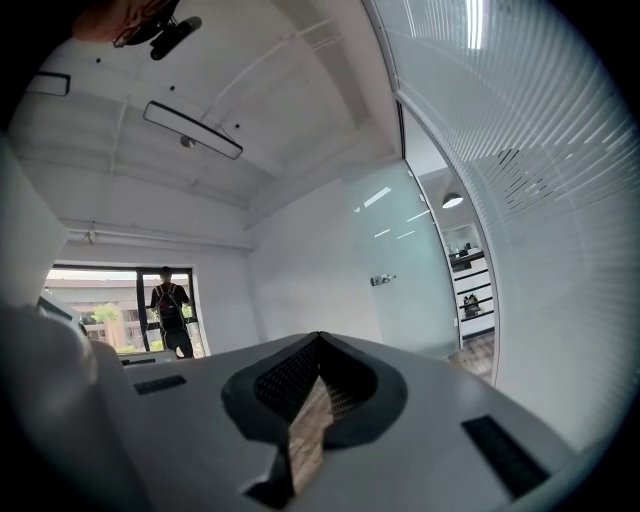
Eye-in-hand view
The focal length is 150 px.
Would the surface at (201, 293) be more than 0.9 metres from the camera in this shot? (Y/N)
=> Y.
Checking: how far is the surface at (442, 256) from my camera right now? A rough figure will do.
=> Roughly 1.4 metres.
Find a door and give the pixel.
=> (404, 270)
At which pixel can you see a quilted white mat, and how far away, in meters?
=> There isn't a quilted white mat in this view.
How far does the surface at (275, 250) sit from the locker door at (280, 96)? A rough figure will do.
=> There isn't a locker door in this view.
